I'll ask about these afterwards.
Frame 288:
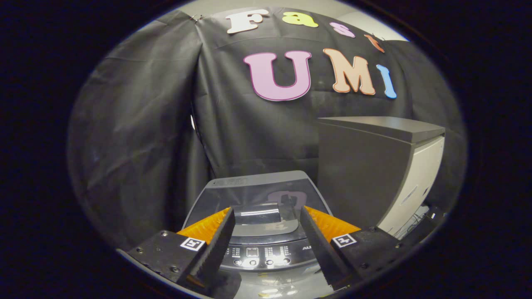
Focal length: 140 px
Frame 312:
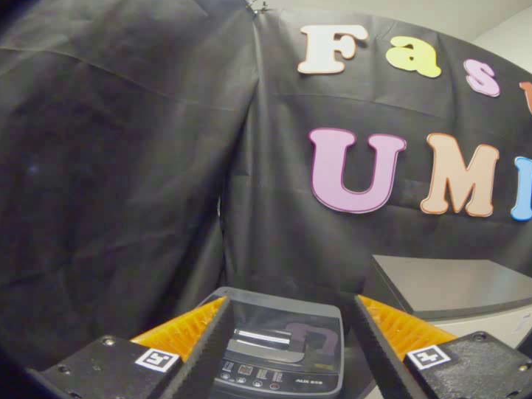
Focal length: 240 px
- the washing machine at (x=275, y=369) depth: 35.1cm
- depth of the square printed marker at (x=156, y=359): 6.4cm
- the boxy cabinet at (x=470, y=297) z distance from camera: 25.2cm
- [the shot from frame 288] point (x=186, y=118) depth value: 45.7cm
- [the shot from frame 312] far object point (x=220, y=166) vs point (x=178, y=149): point (x=220, y=166)
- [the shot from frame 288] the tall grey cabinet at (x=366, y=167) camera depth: 19.7cm
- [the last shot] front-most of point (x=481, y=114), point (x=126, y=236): point (x=126, y=236)
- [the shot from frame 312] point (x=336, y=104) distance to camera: 70.9cm
